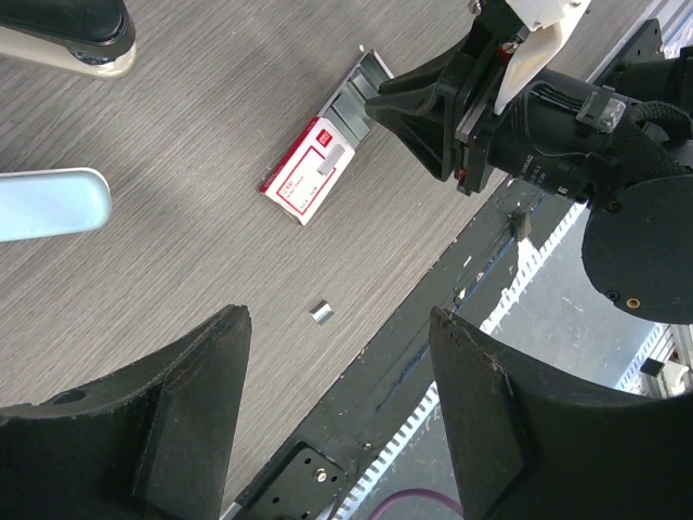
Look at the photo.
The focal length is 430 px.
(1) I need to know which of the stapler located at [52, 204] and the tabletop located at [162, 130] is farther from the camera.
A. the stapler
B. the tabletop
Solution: B. the tabletop
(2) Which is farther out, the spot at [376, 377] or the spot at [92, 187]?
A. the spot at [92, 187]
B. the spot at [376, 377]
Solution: B. the spot at [376, 377]
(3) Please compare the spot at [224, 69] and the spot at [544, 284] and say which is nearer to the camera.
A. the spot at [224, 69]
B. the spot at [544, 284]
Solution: A. the spot at [224, 69]
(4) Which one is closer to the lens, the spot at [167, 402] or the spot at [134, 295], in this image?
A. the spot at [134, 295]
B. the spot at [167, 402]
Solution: B. the spot at [167, 402]
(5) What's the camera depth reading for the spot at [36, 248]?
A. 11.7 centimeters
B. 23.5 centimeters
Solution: B. 23.5 centimeters
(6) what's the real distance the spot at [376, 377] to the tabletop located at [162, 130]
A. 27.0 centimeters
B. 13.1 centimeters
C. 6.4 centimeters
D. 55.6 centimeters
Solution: A. 27.0 centimeters
